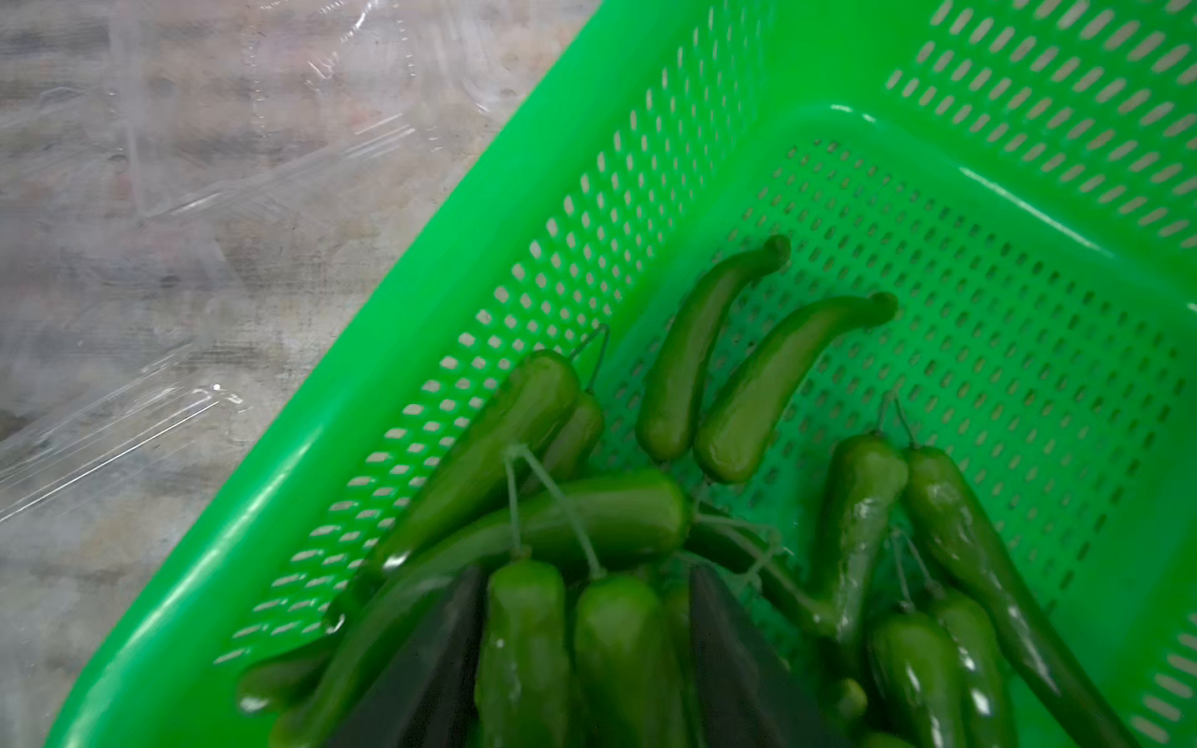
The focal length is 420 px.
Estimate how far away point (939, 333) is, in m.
0.170
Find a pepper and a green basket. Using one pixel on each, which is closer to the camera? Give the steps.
Pepper: pixel (667, 424), depth ≈ 14.7 cm
Green basket: pixel (962, 146), depth ≈ 17.3 cm
Compare the depths: 14.7 < 17.3
Answer: pepper
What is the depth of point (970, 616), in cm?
12.8
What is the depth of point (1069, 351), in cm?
16.3
